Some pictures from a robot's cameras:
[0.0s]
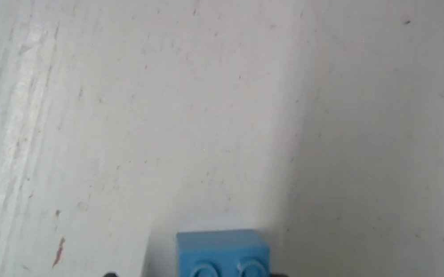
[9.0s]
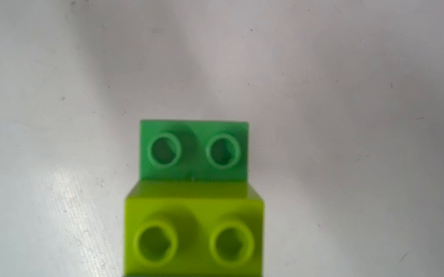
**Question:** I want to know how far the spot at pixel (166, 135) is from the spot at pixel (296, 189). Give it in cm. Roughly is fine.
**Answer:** 20 cm

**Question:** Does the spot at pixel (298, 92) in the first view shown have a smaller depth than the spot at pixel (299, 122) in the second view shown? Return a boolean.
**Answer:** true

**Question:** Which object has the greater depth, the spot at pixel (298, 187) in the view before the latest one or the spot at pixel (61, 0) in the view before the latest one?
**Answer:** the spot at pixel (298, 187) in the view before the latest one

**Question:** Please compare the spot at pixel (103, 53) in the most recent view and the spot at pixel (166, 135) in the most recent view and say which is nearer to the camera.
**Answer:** the spot at pixel (166, 135) in the most recent view

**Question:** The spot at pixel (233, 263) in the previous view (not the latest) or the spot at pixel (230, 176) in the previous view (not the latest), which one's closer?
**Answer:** the spot at pixel (233, 263) in the previous view (not the latest)

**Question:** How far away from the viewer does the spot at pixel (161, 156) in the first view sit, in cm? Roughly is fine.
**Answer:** 12 cm

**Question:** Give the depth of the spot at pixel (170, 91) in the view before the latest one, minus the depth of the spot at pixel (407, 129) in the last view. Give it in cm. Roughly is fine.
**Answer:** -15 cm

